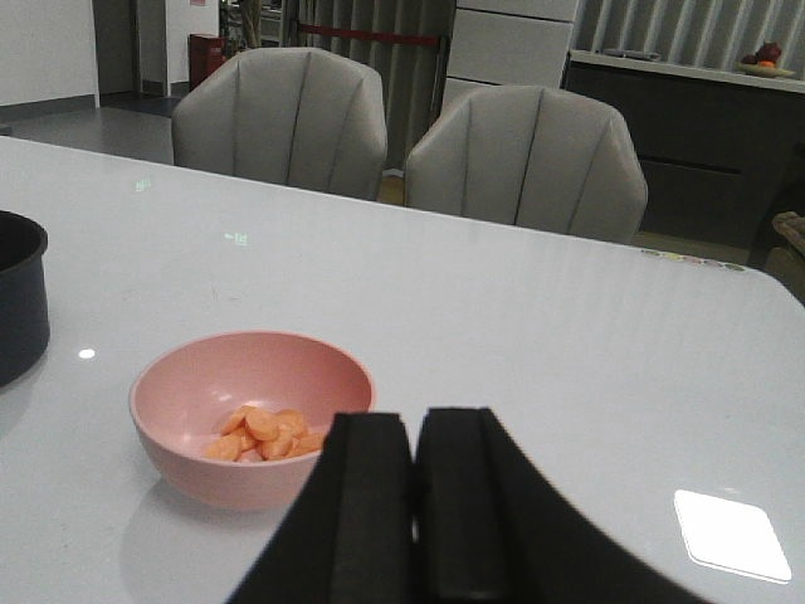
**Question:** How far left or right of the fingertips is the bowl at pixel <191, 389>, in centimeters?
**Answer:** left by 13.3

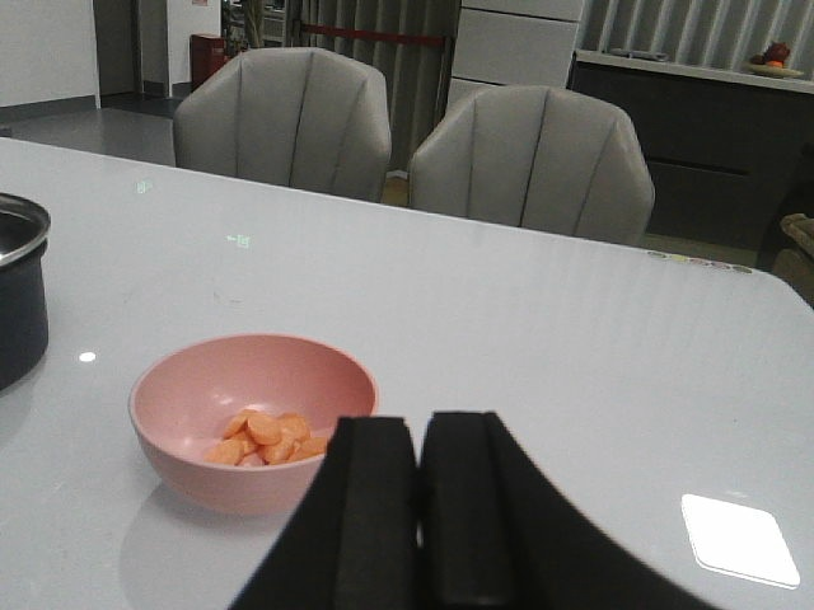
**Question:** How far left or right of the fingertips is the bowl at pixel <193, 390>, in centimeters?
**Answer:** left by 13.3

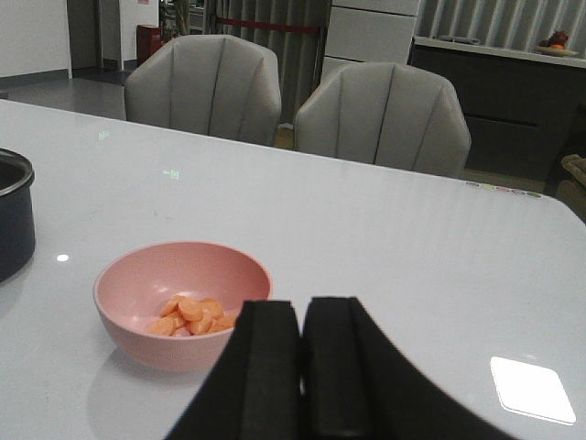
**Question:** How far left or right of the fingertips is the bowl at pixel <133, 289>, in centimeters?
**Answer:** left by 13.7

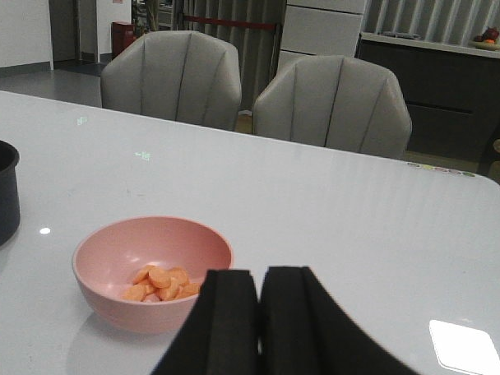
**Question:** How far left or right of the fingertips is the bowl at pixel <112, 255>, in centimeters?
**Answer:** left by 13.4

